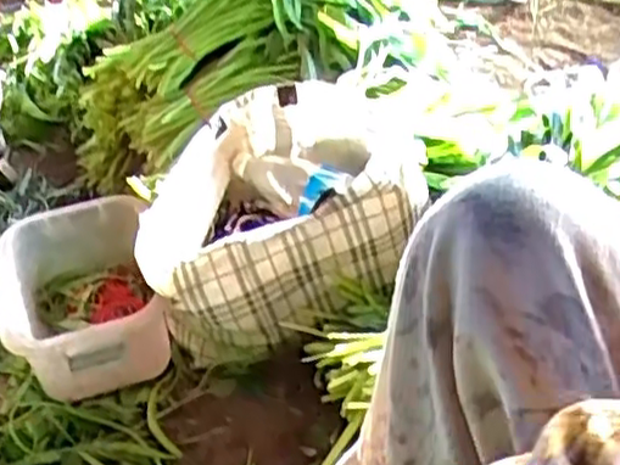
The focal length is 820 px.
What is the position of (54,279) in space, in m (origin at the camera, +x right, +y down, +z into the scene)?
(-0.334, 0.061, 1.065)

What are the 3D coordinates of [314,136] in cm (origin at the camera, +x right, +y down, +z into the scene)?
(0.6, -11.4, 97.8)

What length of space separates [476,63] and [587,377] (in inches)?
41.25

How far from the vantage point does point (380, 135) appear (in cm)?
95.6

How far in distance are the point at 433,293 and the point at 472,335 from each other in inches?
1.27

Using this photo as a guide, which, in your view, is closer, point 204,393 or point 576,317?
point 576,317

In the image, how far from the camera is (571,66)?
4.605 ft

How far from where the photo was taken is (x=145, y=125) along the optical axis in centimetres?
107.7

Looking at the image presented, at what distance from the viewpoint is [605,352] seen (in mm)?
381

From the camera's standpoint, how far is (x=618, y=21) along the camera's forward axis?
1454mm

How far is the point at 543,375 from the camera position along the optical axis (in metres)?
0.397

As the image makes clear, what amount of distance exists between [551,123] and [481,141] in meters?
0.205

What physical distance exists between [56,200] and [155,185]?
1.026 ft

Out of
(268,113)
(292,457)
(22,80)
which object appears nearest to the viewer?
(292,457)

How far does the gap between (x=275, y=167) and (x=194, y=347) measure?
232 millimetres

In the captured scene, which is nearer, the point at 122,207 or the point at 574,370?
the point at 574,370

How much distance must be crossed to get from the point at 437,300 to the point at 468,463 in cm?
9.0

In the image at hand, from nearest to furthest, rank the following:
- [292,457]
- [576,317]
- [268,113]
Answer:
[576,317]
[292,457]
[268,113]

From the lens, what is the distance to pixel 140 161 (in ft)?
3.749

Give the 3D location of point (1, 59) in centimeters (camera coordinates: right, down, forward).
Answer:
(-58.7, -33.1, 155.0)

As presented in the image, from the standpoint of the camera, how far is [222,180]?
972 mm

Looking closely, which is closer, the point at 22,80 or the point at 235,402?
the point at 235,402

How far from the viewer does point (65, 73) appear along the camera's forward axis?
4.519 ft
